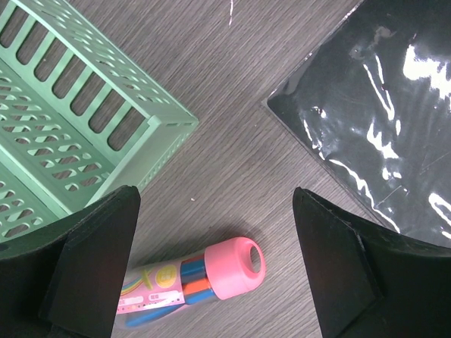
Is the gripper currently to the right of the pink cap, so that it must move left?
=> no
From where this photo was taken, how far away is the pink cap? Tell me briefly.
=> The camera is 22.0 cm from the pink cap.
